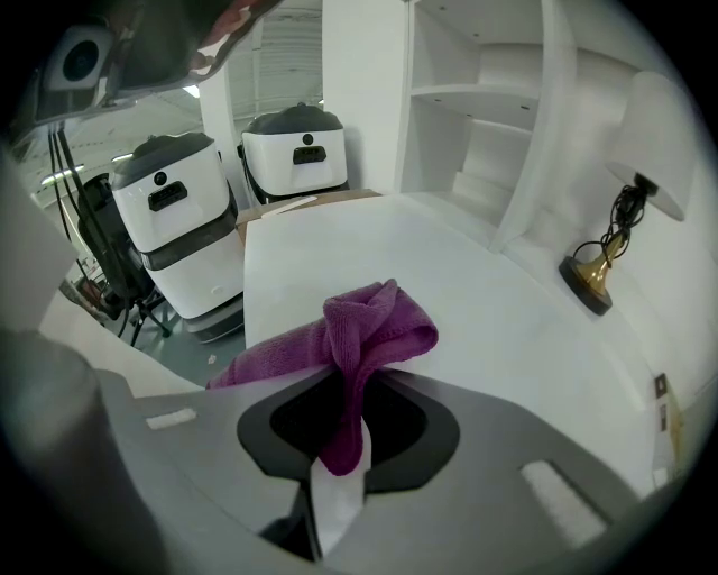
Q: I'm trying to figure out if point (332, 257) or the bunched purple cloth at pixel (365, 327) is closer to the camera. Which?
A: bunched purple cloth at pixel (365, 327)
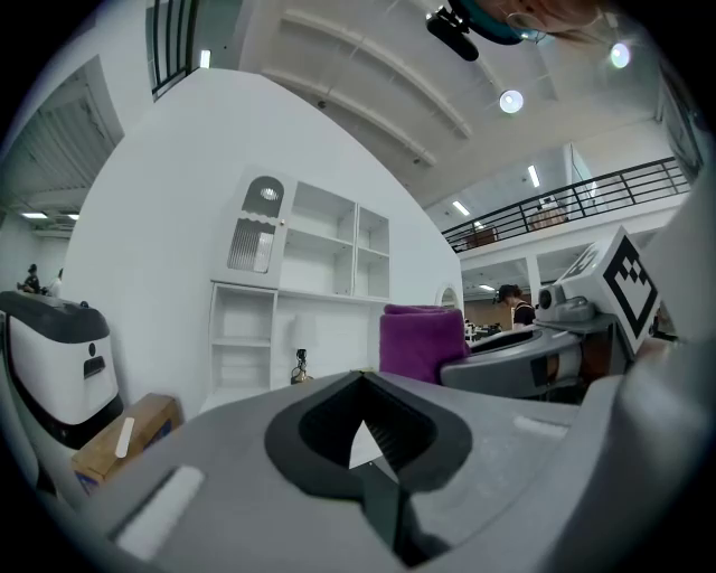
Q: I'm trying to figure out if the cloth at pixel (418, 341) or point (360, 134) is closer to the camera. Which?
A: cloth at pixel (418, 341)
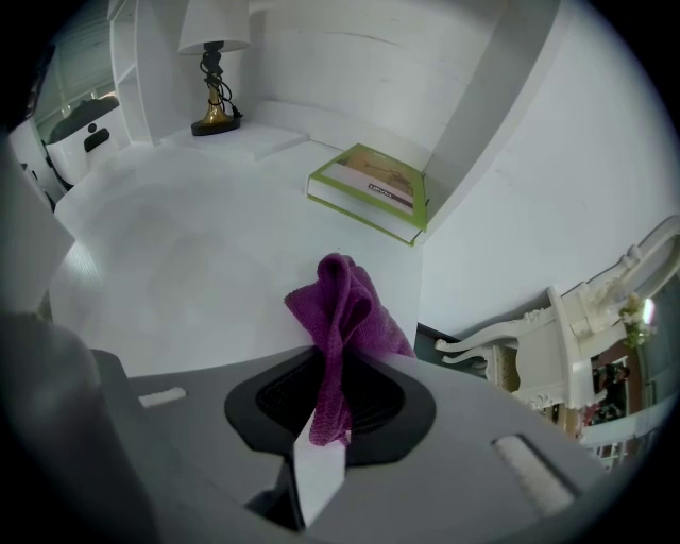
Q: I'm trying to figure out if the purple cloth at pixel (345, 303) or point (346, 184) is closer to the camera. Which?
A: purple cloth at pixel (345, 303)
